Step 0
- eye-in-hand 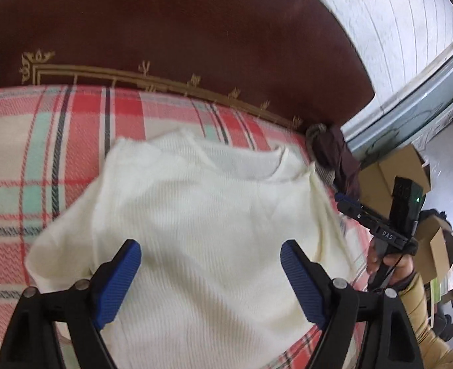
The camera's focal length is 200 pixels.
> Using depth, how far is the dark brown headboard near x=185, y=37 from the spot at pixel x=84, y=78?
Straight line: 0.133 m.
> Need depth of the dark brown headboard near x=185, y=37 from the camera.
Depth: 0.191 m.
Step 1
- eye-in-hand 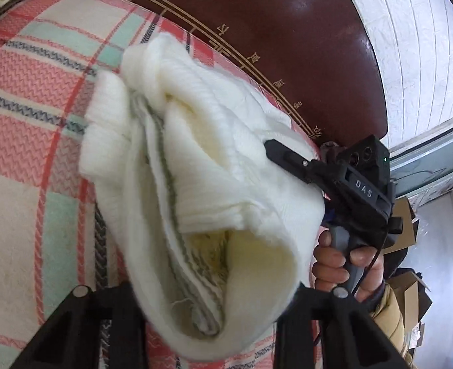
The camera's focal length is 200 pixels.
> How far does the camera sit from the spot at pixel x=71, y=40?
Roughly 0.092 m.
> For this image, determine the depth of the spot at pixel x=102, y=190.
The spot at pixel x=102, y=190 sits about 0.084 m away.
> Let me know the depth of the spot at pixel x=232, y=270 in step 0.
I'd estimate 0.182 m.
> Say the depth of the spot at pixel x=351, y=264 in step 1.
0.165 m, roughly.
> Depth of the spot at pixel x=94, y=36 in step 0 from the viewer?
The depth is 0.141 m.
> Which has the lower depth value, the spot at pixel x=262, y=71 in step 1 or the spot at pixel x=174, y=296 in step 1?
The spot at pixel x=174, y=296 in step 1 is in front.
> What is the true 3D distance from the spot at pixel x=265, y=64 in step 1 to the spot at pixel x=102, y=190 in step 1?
approx 0.327 m
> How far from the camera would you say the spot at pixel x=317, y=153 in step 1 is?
It's roughly 0.453 m from the lens.
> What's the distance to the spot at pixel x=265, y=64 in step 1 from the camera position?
Depth: 0.302 m.
